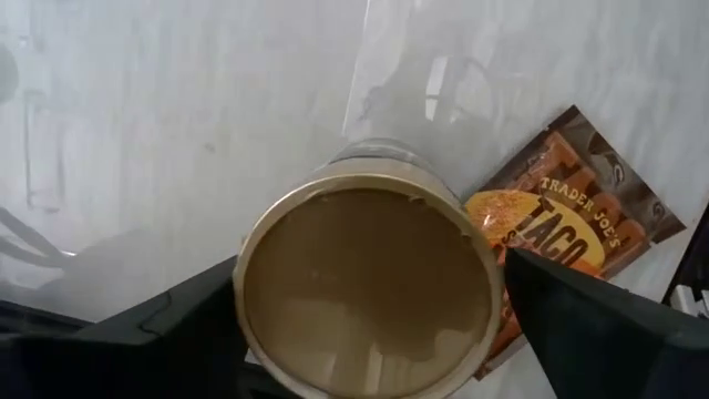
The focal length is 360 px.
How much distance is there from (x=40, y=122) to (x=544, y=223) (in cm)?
26.9

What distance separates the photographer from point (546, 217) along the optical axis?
6.75 inches

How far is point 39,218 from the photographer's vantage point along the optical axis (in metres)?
0.209

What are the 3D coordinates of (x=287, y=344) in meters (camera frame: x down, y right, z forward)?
(0.034, -0.016, 0.085)

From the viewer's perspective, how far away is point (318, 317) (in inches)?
3.32

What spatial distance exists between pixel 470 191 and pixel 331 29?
0.337 feet

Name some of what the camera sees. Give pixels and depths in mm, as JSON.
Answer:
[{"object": "taco packet", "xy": [554, 237], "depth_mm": 172}, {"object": "beige-lidded jar", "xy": [366, 277], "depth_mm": 81}]

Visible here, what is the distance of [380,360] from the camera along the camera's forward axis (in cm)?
8.5

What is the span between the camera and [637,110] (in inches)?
6.40

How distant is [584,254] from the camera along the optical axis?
17.3 centimetres

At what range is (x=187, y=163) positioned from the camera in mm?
191

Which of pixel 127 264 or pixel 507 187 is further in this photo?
pixel 127 264

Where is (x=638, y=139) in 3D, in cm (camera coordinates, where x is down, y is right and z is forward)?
(-3.0, 13.2, 16.6)

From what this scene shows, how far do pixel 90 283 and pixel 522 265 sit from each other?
24.3cm

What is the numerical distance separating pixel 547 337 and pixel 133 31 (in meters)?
0.215

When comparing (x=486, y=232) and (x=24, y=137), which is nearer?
(x=486, y=232)

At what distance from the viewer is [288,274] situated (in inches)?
3.22
